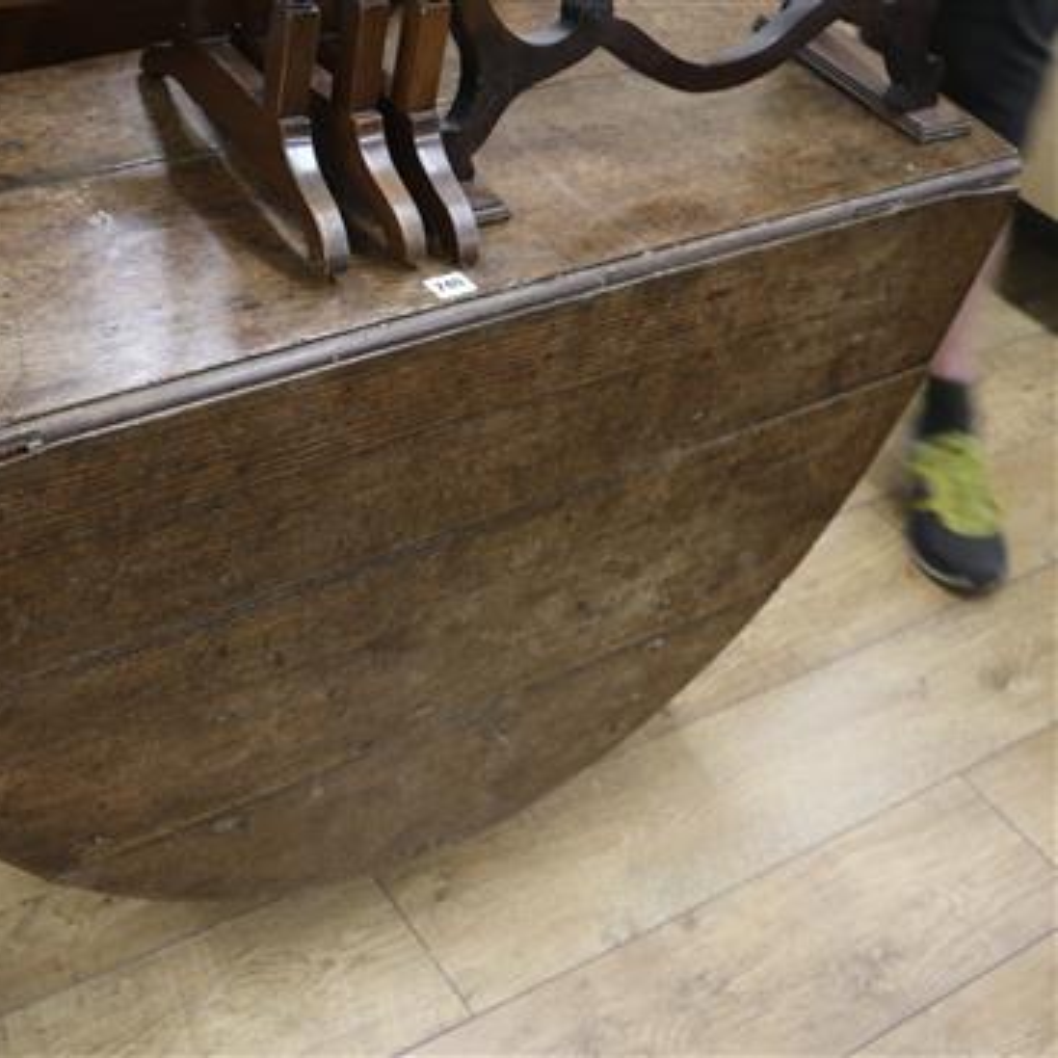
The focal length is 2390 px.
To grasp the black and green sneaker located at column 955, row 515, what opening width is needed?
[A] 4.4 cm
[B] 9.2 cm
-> [B] 9.2 cm
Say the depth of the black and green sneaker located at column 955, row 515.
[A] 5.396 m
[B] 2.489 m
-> [B] 2.489 m
